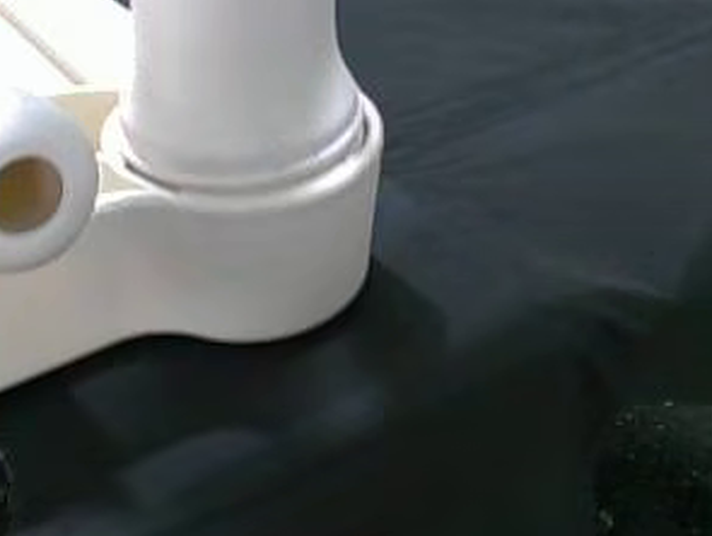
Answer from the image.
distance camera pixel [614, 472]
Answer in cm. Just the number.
10.3
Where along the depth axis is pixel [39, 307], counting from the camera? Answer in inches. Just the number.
7.9
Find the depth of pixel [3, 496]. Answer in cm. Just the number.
9.2
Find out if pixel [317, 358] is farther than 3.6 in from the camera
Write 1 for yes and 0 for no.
1
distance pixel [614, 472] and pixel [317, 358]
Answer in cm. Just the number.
11.4
